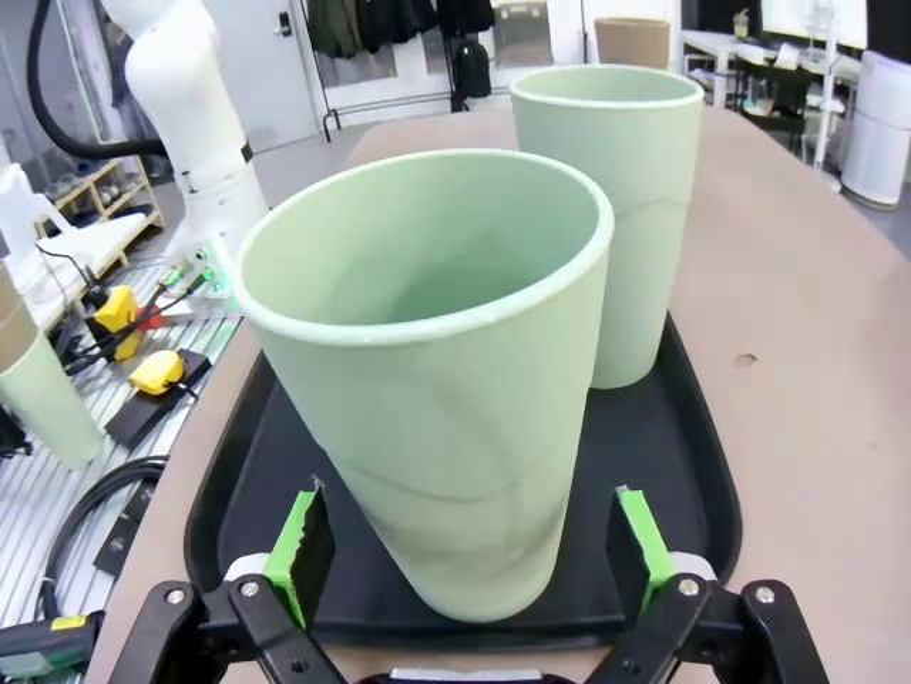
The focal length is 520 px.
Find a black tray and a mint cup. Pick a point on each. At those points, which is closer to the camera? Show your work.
Black tray: pixel (652, 431), depth ≈ 25.5 cm
Mint cup: pixel (422, 291), depth ≈ 17.1 cm
Comparison: 17.1 < 25.5
Closer: mint cup
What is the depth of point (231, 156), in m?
0.599
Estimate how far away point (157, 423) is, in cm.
51.6
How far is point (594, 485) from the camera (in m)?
0.237
